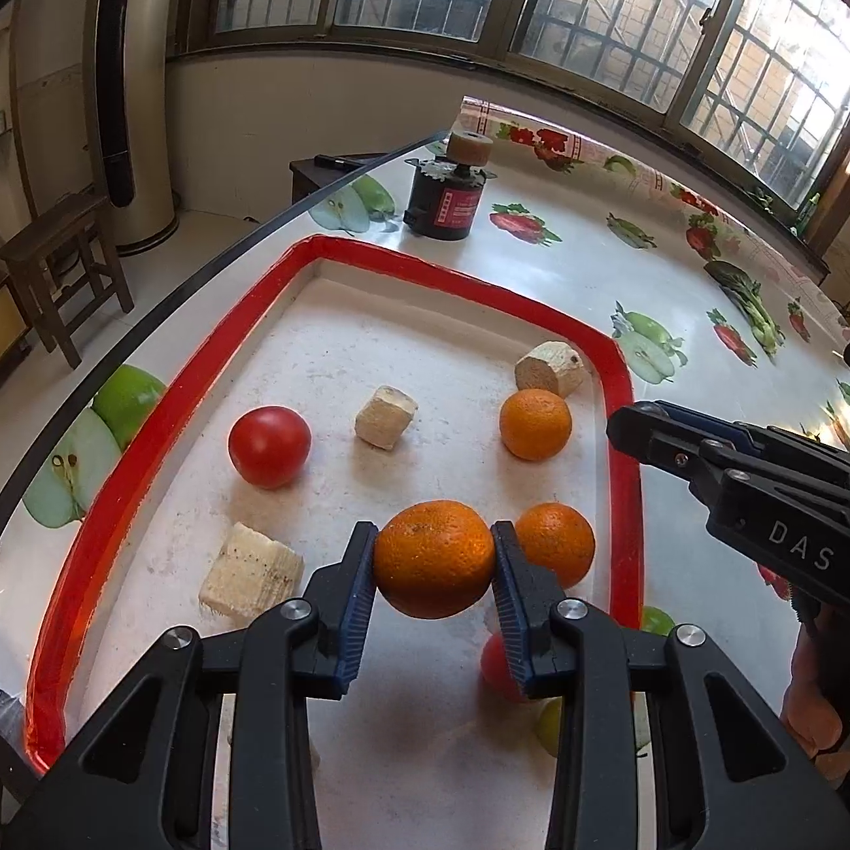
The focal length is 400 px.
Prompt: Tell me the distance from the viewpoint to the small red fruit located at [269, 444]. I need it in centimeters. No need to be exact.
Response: 14 cm.

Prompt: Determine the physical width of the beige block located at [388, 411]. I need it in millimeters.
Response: 19 mm.

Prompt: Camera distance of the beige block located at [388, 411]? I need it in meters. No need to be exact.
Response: 0.16 m.

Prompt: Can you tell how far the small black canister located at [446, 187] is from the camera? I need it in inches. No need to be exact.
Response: 10 in.

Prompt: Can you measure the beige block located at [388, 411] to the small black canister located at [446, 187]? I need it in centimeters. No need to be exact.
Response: 21 cm.

